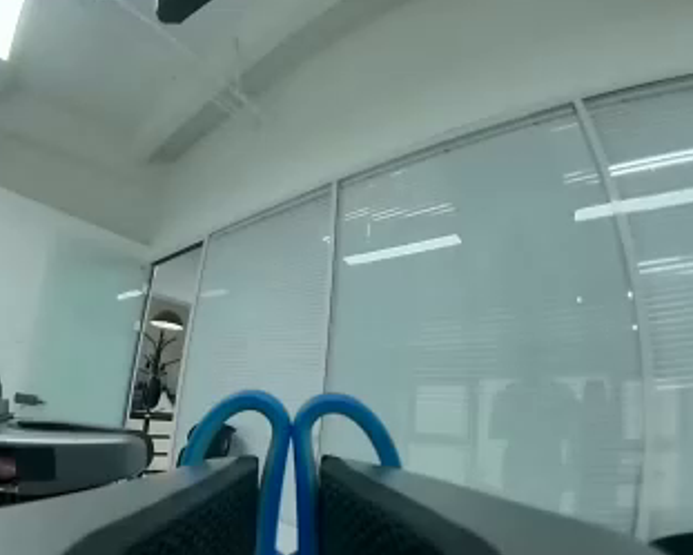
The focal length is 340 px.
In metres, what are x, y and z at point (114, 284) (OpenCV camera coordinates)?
(-1.773, 0.030, 2.223)

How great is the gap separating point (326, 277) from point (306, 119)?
1004mm

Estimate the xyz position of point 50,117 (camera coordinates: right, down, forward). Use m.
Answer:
(-2.294, -1.359, 1.951)

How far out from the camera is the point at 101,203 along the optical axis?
224.4 centimetres

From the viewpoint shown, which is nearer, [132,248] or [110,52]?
[110,52]

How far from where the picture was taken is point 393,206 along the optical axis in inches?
53.55

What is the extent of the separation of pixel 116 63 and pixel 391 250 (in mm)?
2323

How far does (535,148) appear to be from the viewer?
3.611 ft

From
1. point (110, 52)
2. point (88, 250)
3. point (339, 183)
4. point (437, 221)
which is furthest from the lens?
point (88, 250)

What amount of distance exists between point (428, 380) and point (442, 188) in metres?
0.693

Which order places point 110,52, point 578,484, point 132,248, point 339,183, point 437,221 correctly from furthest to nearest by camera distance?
point 132,248 → point 110,52 → point 339,183 → point 437,221 → point 578,484

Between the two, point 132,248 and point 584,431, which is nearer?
point 584,431

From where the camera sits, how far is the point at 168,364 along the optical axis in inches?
86.74

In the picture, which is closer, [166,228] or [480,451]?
[480,451]

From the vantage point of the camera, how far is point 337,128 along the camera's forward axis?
1.671m

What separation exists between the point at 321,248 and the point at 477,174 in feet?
2.289

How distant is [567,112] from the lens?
1066mm

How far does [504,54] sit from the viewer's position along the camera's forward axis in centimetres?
125.5

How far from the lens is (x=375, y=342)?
3.995ft

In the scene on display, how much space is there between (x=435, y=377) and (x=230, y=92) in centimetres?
204.8

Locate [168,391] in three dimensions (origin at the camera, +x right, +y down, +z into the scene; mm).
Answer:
(-1271, 822, 2129)

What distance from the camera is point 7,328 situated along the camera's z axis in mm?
1544

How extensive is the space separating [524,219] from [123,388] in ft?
8.917
